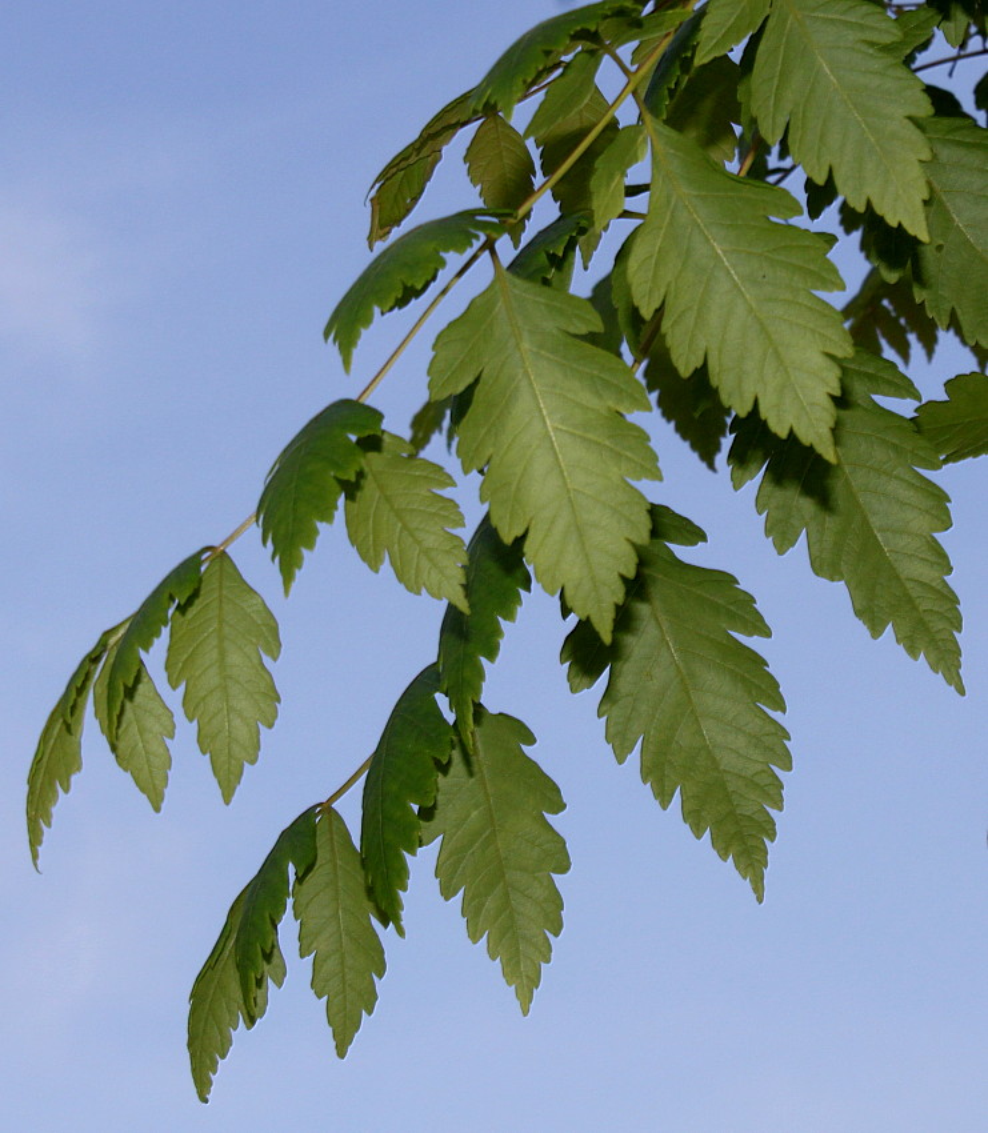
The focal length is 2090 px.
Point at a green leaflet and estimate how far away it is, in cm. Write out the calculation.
Pixel: (694, 699)
Endpoints: (656, 512), (760, 899)
Size in the image = √((760 − 656)² + (899 − 512)²) = 401 px
Real size ≈ 8.0 cm
Distance = focal length × real size / size in the image = 2090 × 8.0 / 401 = 41.7 cm
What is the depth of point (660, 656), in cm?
42.0
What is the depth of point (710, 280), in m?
0.38
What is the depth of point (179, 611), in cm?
42.8
